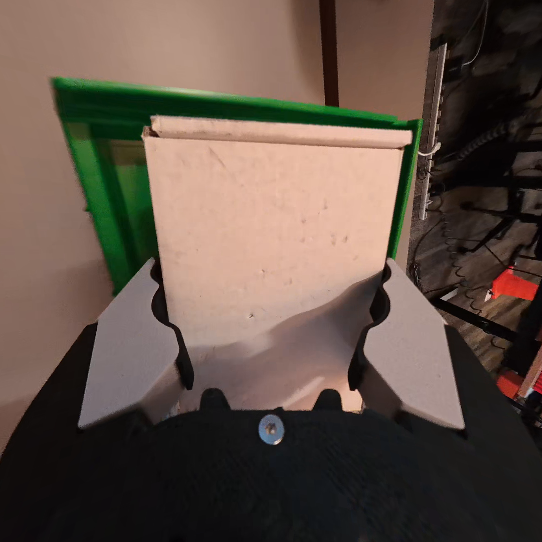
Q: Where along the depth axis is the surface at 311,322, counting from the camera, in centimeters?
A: Measured from the camera, the surface at 311,322 is 11.5 cm away.
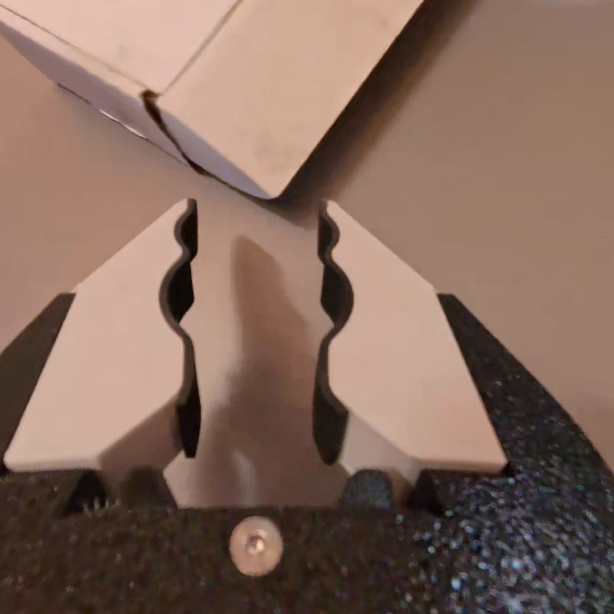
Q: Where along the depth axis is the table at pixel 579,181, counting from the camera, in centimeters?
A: Measured from the camera, the table at pixel 579,181 is 16.7 cm away.
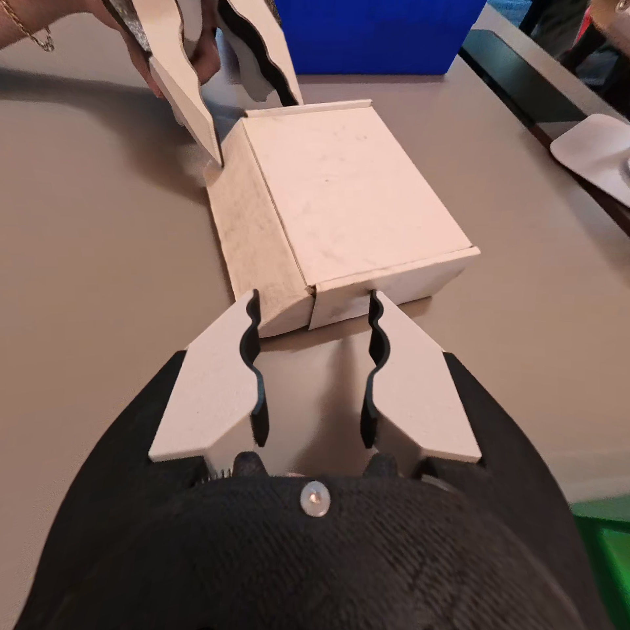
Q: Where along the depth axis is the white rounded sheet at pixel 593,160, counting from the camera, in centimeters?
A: Measured from the camera, the white rounded sheet at pixel 593,160 is 30.6 cm away.
